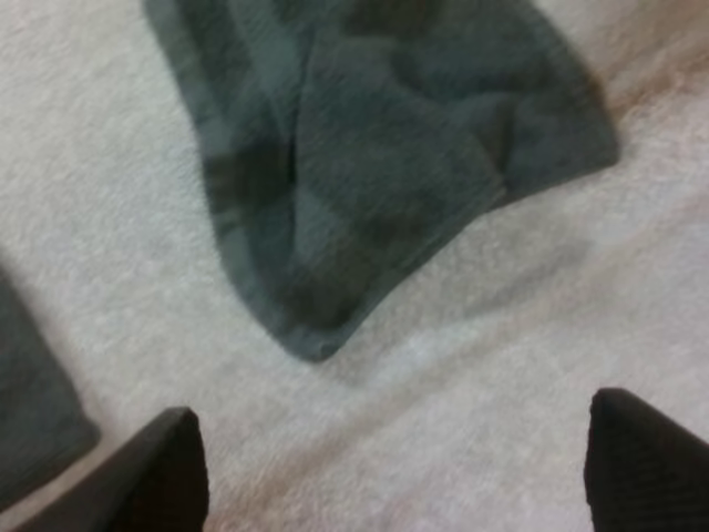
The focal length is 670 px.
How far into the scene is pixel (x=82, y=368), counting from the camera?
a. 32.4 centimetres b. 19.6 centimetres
a
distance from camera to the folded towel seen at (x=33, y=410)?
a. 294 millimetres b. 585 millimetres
a
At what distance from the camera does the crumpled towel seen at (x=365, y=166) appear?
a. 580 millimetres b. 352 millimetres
b
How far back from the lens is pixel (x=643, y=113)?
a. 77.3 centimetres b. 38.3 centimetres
b
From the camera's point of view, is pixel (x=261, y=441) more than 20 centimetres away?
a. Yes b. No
a
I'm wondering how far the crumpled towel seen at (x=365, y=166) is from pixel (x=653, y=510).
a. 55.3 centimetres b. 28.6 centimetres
b
